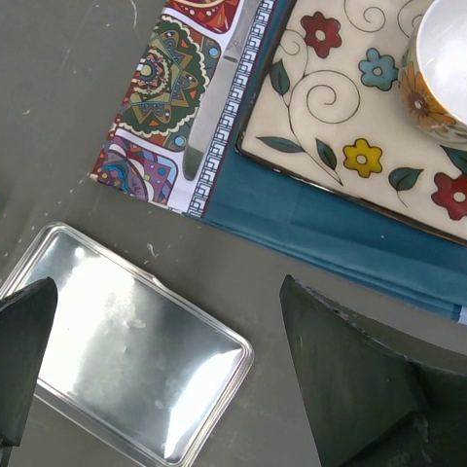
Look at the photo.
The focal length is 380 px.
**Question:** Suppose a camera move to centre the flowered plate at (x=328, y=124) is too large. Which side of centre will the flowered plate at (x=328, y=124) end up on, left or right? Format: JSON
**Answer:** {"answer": "left"}

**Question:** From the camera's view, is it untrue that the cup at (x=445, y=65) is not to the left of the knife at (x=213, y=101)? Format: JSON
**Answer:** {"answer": "no"}

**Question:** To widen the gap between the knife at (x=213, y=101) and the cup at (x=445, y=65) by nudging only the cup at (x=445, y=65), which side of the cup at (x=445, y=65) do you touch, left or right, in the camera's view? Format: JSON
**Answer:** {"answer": "left"}

